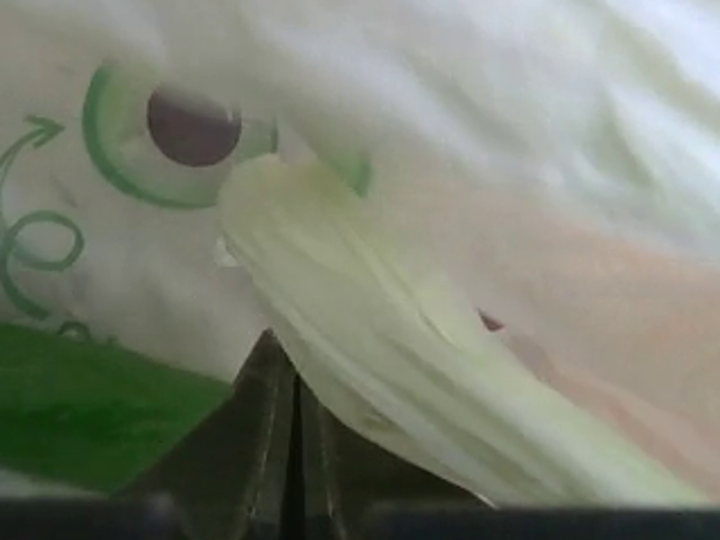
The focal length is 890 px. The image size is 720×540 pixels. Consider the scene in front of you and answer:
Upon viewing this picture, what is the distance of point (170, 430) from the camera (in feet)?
0.589

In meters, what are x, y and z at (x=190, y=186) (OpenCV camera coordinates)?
(-0.040, -0.020, 0.205)

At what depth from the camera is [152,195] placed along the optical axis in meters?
0.202

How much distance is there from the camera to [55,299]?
0.194m

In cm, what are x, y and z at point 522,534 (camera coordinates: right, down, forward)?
(0.6, 1.0, 3.4)

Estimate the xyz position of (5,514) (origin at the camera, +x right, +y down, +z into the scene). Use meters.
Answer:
(-0.014, 0.009, 0.034)

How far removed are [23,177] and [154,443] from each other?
0.214ft

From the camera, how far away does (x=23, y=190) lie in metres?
0.190

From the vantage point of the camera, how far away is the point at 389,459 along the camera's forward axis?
0.092 metres

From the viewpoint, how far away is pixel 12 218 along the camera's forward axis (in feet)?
0.622

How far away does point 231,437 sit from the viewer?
0.097 metres

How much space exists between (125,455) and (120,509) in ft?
0.497

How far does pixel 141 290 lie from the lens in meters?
0.202

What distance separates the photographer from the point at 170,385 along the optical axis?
0.609 feet
